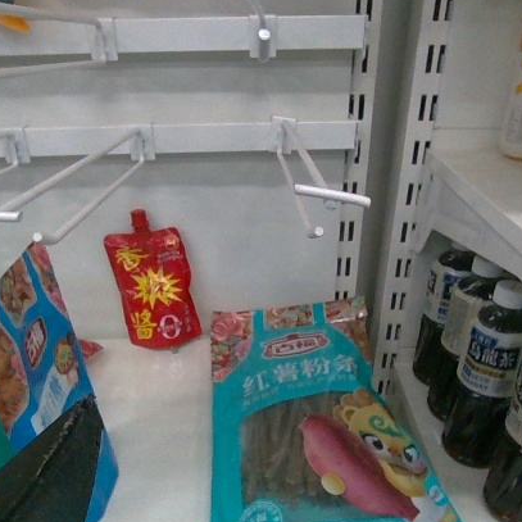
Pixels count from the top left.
Q1. Tell me the coordinates of the red pouch in the camera's frame of reference, where the axes are x forward, y left, z up, in cm.
A1. (63.0, 14.0, 5.6)

